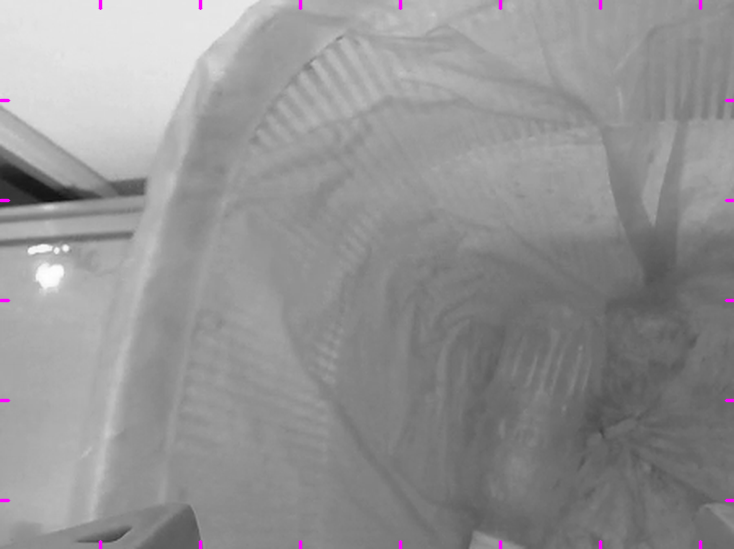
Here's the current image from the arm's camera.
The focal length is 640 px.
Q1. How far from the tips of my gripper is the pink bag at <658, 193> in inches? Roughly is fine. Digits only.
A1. 10

